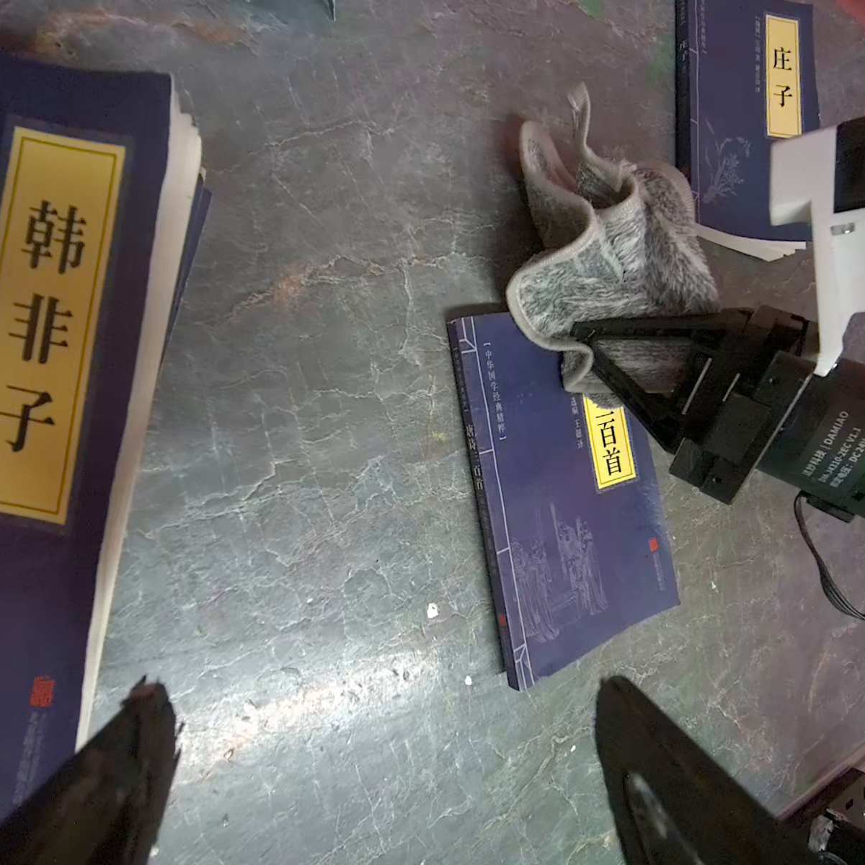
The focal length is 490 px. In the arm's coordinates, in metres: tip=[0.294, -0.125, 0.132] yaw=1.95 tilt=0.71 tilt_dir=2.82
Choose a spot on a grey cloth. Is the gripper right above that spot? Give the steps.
Grey cloth: pixel (619, 265)
Going straight down, the gripper lands at: (242, 575)
Gap right in the image ≈ 0.167 m
Gap up in the image ≈ 0.134 m
Image right, in the arm's axes = (cos(yaw), sin(yaw)) = (cos(1.95), sin(1.95)) = (-0.370, 0.929)
Image up, in the arm's axes = (-sin(yaw), cos(yaw)) = (-0.929, -0.370)
Move = gap right · image right + gap up · image up = 0.167 · (-0.370, 0.929) + 0.134 · (-0.929, -0.370) = (-0.186, 0.106) m
Goal = tip + move = (0.294, -0.125) + (-0.186, 0.106) = (0.108, -0.019) m
Distance to move = √((-0.186)² + 0.106²) = 0.214 m
Lined up (within 0.02 m)? 0.214 ≥ 0.02, so no
